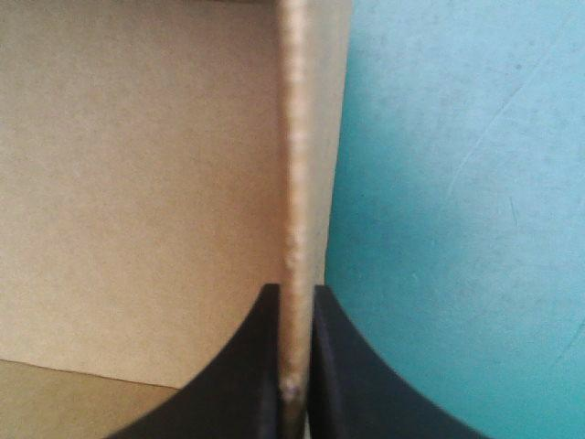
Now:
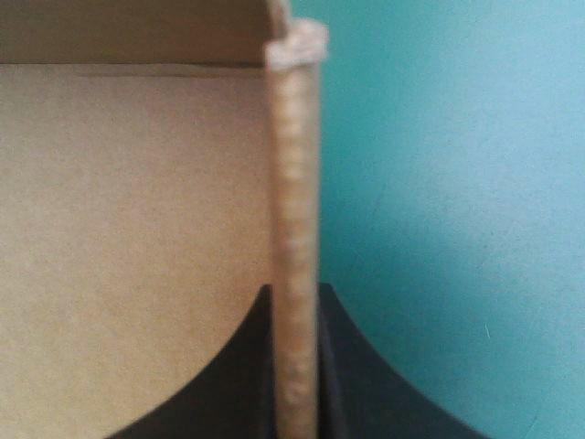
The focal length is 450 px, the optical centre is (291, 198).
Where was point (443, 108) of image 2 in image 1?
out of view
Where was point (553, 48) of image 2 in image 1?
out of view
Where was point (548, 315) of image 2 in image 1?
out of view
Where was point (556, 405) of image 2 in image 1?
out of view
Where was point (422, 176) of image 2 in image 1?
out of view
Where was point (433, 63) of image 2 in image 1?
out of view
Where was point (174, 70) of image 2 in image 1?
out of view
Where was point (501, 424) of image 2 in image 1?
[537, 346]
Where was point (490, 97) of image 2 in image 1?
out of view
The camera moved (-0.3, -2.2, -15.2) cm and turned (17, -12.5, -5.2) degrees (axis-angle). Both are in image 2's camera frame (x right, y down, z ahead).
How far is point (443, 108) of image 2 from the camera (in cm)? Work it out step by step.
Same point in image 1: out of view, so can't triangulate
Depth by eye ≈ 33.5 cm
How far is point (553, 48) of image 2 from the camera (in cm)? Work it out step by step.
Same point in image 1: out of view, so can't triangulate
Depth by eye ≈ 31.4 cm
